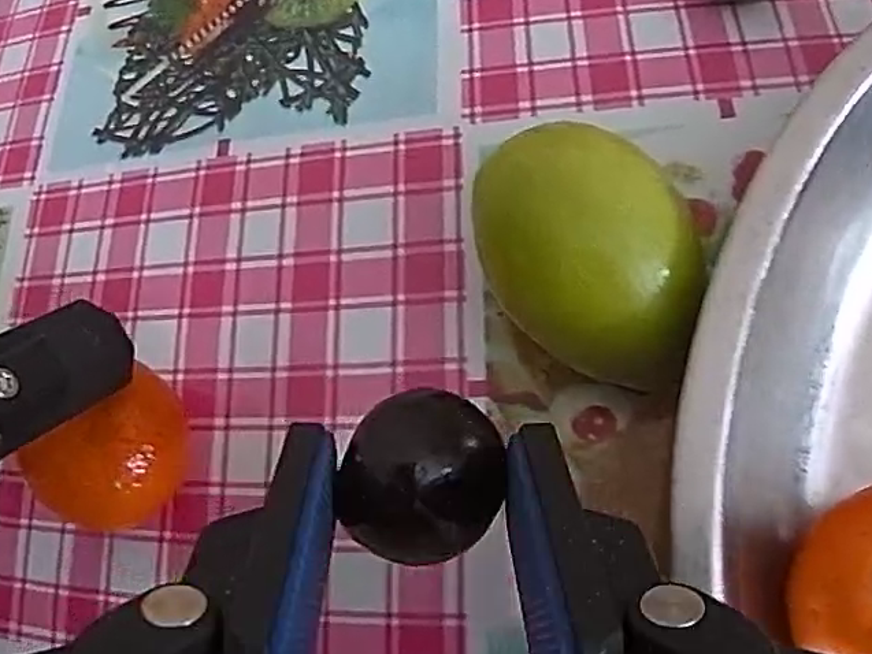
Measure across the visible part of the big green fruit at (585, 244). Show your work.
Actual span ≈ 4.1 cm
Edges: (555, 355), (616, 135)
Span in pixels = √((616 − 555)² + (355 − 135)²) = 228 px
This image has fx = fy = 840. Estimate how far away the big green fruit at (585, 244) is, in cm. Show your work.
Depth = focal length × actual span / span in pixels = 840 × 4.1 / 228 = 15.1 cm
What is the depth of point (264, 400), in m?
0.179
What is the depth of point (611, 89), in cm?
19.0
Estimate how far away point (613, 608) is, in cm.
7.9
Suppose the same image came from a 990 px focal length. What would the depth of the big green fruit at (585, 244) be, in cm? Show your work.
Depth = focal length × actual span / span in pixels = 990 × 4.1 / 228 = 17.8 cm
